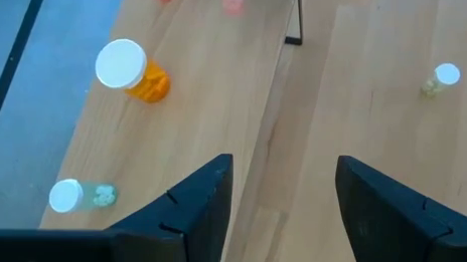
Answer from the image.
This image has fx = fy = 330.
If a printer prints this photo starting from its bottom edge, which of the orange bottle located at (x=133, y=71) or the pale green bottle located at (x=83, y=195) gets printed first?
the pale green bottle
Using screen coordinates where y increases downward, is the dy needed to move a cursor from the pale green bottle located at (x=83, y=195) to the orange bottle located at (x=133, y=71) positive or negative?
negative
